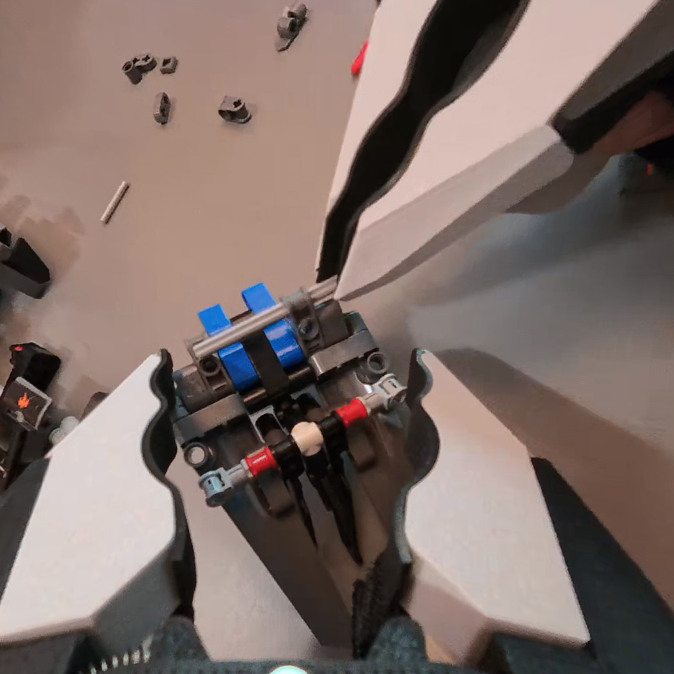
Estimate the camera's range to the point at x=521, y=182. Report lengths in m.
0.099 meters.
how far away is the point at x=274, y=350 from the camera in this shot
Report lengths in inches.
5.4 inches.
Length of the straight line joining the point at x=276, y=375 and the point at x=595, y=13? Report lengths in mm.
102 millimeters.
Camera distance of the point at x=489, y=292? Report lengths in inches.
6.7 inches.
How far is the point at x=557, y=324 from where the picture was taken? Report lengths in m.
0.160 meters.
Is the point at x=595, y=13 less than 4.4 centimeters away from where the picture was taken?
Nope.
